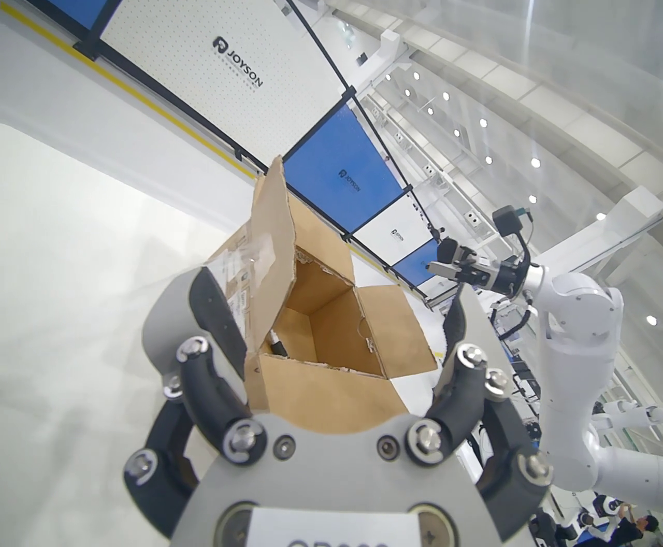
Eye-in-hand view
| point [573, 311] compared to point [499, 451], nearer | point [499, 451] |
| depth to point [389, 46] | 199.9 inches |
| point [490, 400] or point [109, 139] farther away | point [109, 139] |
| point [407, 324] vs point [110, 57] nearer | point [407, 324] |
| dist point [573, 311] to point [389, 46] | 270.9 inches |
